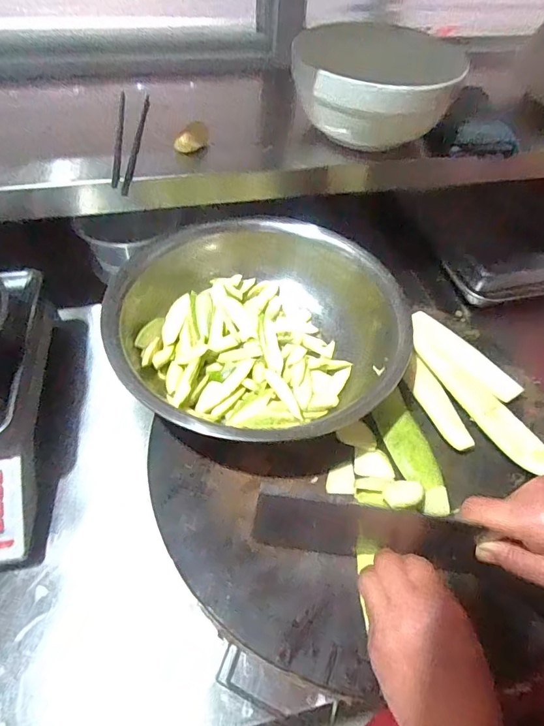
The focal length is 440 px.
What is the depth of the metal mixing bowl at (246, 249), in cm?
51.4
